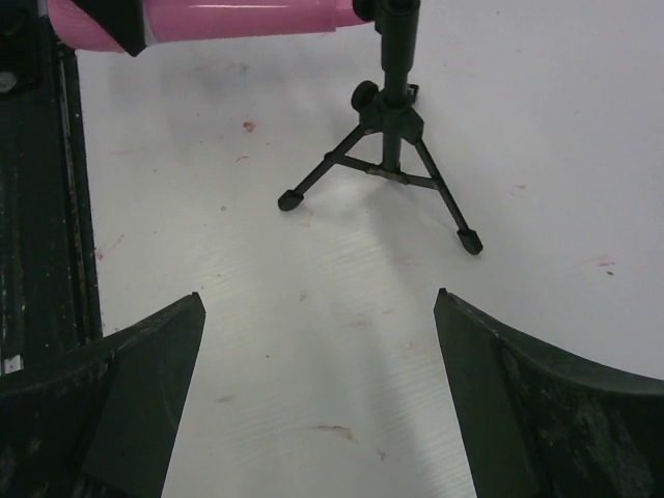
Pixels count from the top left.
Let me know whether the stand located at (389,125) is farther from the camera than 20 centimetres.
Yes

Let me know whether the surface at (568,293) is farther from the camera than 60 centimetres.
No

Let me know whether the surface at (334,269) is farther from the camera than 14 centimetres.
Yes

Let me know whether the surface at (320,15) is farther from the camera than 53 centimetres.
No

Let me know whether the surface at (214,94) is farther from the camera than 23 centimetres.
Yes

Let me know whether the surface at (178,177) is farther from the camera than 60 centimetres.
No

